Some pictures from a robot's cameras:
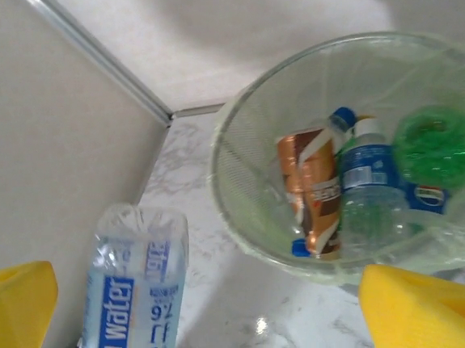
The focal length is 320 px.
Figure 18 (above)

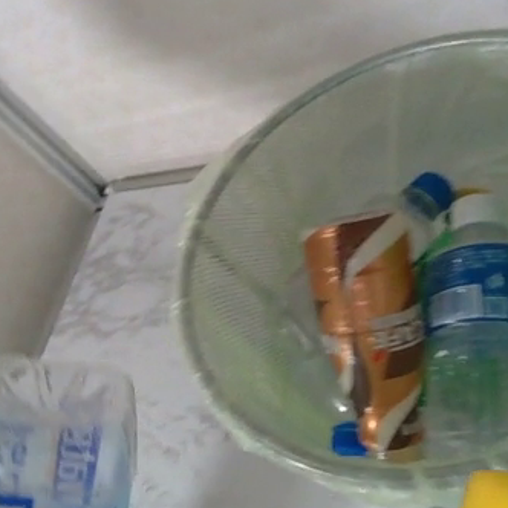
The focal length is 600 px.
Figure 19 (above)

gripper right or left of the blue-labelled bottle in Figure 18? right
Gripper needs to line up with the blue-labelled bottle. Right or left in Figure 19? left
